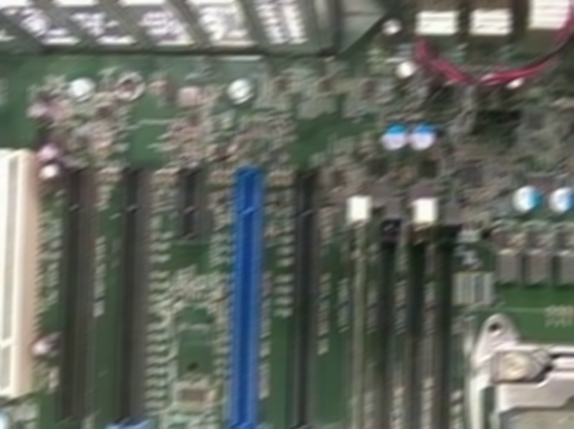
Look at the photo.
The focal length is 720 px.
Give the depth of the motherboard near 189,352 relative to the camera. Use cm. 25.7
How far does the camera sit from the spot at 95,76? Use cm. 26.9
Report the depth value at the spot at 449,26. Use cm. 24.1
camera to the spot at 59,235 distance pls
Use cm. 26.4
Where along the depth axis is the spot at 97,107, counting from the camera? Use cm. 26.8
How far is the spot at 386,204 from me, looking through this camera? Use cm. 23.5
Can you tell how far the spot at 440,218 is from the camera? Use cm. 24.3
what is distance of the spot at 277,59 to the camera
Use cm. 26.3
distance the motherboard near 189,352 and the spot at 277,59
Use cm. 11.0
